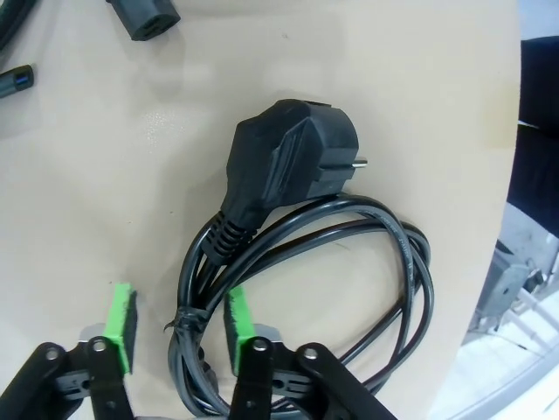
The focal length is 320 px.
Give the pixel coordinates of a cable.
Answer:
(288, 167)

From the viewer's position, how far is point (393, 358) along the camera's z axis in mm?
160

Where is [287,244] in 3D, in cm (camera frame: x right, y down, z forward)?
(0.5, 1.0, 12.9)

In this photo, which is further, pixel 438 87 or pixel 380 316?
pixel 380 316

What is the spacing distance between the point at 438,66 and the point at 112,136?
5.34 inches

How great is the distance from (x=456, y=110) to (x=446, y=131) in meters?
0.01

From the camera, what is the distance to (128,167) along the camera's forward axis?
0.389 ft

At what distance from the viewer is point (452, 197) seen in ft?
0.42

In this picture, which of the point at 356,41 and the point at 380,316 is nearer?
the point at 356,41

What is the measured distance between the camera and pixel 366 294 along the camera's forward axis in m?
0.15

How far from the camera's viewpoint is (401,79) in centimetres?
11.4

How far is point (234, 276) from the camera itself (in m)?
0.12

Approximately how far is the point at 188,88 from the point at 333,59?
58 millimetres

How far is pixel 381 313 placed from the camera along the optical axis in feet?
0.52

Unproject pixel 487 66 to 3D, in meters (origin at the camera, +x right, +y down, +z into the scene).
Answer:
(0.092, -0.066, 0.104)

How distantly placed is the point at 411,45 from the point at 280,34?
0.05 meters

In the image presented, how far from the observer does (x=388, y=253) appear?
0.14m
